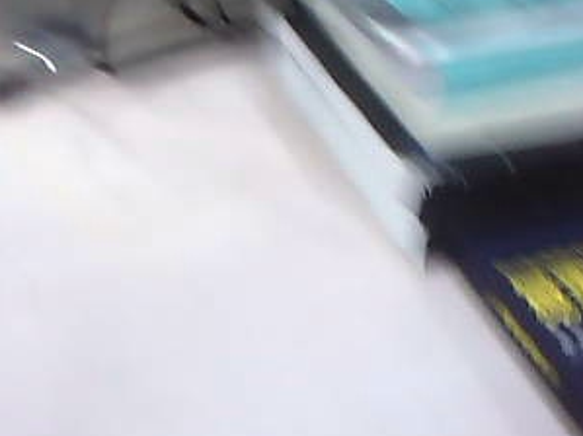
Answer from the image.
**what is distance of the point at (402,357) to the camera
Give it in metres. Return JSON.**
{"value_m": 0.436}

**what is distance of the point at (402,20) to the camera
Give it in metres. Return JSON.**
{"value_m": 0.492}

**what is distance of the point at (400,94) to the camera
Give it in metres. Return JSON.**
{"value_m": 0.502}

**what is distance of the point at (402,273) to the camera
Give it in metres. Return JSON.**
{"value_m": 0.483}

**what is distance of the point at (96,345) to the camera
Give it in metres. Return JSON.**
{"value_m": 0.425}

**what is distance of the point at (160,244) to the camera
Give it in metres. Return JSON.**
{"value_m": 0.485}

